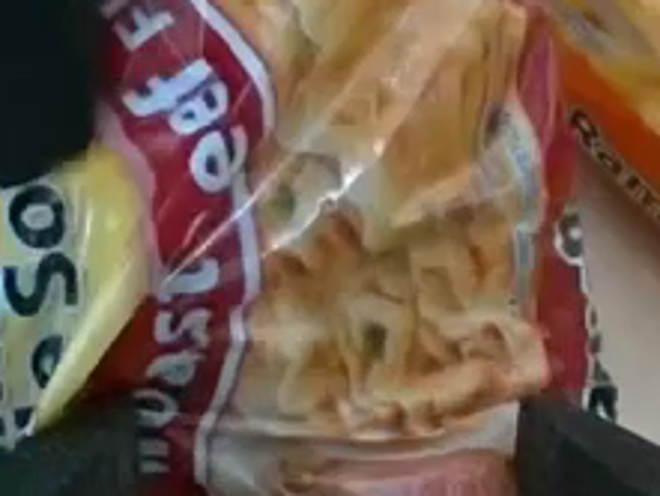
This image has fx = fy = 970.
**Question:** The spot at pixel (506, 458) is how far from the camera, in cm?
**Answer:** Approx. 11 centimeters.

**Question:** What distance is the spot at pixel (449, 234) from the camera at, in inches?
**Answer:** Approx. 4 inches.

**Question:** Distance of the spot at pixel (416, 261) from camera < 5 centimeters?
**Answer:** No.

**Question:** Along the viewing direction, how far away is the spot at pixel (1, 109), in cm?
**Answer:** Approx. 9 centimeters.

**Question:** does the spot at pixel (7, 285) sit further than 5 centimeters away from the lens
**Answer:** Yes.

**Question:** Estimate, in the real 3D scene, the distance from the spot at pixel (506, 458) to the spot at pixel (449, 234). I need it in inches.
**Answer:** Approx. 1 inch.

